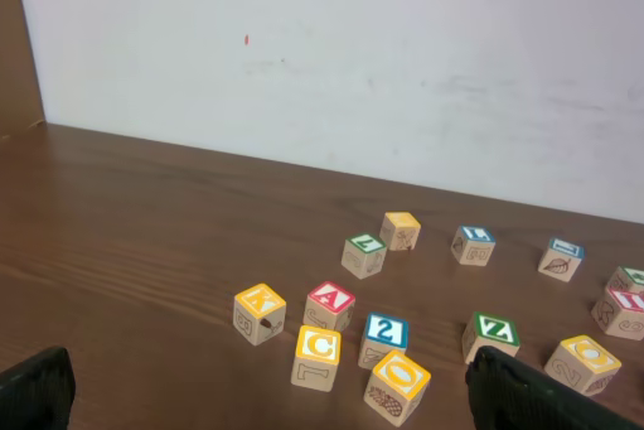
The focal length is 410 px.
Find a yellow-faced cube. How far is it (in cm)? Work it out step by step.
Location: (400, 231)
Edge pixels: (381, 231), (420, 231)
Span in pixels = 420 - 381 = 39 px
True span: about 4.0 cm
Depth = focal length * true span / span in pixels = 410 * 4.0 / 39 = 42.1 cm
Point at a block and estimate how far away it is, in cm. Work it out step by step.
Location: (400, 377)
Edge pixels: (378, 411), (413, 361)
Span in pixels = sqrt((413 - 378)^2 + (411 - 361)^2) = 61 px
True span: about 4.0 cm
Depth = focal length * true span / span in pixels = 410 * 4.0 / 61 = 26.9 cm
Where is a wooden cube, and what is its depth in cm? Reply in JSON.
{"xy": [582, 365], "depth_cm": 28.7}
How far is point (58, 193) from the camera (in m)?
0.493
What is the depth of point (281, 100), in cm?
58.8
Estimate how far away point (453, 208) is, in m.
0.544
